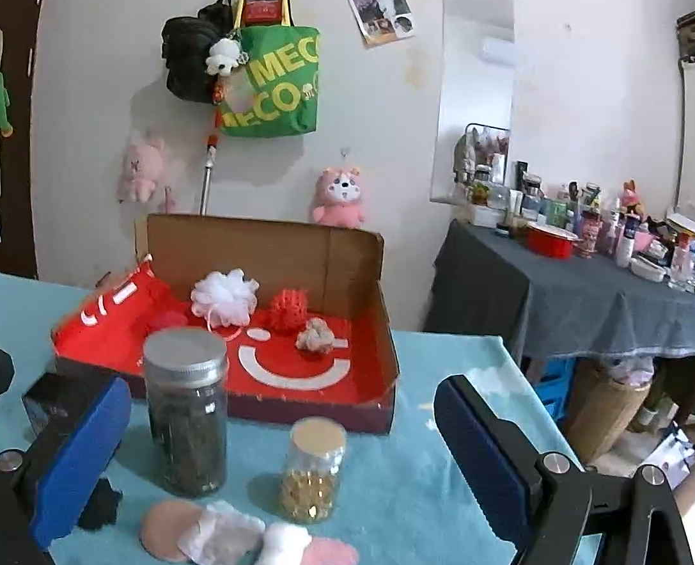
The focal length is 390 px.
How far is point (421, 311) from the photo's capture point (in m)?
1.559

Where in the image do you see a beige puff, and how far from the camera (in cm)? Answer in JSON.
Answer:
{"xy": [168, 532], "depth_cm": 20.9}

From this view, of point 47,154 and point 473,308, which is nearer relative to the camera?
point 473,308

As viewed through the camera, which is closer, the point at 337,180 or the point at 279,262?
the point at 279,262

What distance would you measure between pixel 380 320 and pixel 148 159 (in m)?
1.199

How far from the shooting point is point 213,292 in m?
0.496

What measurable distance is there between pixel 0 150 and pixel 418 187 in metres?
1.707

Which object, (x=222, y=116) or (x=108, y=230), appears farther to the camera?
(x=108, y=230)

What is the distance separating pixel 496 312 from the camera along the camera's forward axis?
3.110ft

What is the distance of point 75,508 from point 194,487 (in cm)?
22.2

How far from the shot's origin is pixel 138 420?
32.1cm

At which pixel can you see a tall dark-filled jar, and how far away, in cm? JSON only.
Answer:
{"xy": [187, 410], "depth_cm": 22.5}

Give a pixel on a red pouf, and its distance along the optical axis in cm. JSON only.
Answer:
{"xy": [289, 311], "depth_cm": 50.6}

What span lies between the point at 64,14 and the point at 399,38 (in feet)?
4.718

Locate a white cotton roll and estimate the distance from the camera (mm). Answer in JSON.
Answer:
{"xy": [280, 554], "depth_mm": 204}

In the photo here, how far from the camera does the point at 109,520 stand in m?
0.204

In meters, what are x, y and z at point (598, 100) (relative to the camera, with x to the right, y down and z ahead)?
(1.087, -0.720, 1.277)

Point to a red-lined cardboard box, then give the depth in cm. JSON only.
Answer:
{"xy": [373, 372], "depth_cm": 44.0}

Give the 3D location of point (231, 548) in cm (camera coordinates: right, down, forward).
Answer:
(-6.7, 17.5, 20.7)

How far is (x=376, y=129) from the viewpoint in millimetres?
1331

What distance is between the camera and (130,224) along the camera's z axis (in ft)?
4.675

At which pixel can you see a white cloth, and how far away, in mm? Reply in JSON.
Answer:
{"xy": [222, 541], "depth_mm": 210}

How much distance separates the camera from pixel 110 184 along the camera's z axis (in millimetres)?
1368
